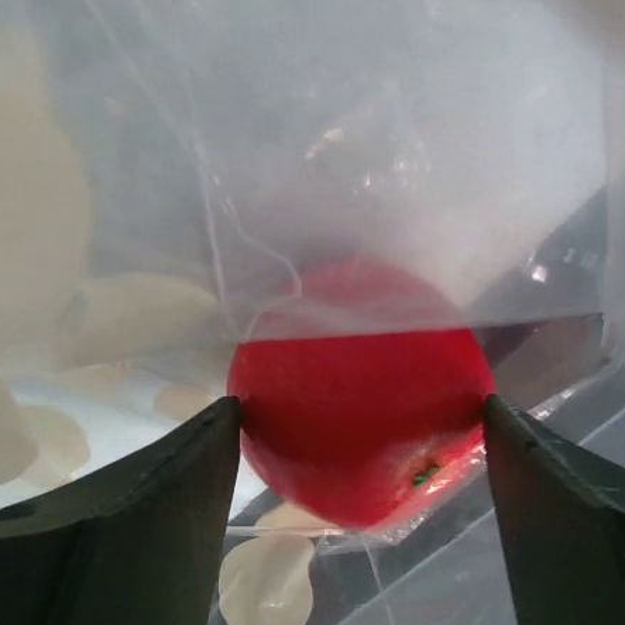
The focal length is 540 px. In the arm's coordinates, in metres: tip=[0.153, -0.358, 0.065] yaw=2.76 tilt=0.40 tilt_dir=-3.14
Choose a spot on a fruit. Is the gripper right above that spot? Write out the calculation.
Fruit: at (361, 422)
Going straight down, the gripper lands at: (362, 392)
Gap right in the picture: about -0.005 m
Gap up in the picture: about 0.004 m
Picture right, in the arm's axes = (cos(yaw), sin(yaw)) = (cos(2.76), sin(2.76)) = (-0.928, 0.372)
Picture up, in the arm's axes = (-sin(yaw), cos(yaw)) = (-0.372, -0.928)
Move = gap right * picture right + gap up * picture up = -0.005 * (-0.928, 0.372) + 0.004 * (-0.372, -0.928) = (0.003, -0.006) m
Goal = tip + move = (0.153, -0.358) + (0.003, -0.006) = (0.156, -0.364) m
Length of the move = sqrt(0.003^2 + (-0.006)^2) = 0.007 m
Lined up (within 0.02 m)? 0.007 < 0.02, so yes
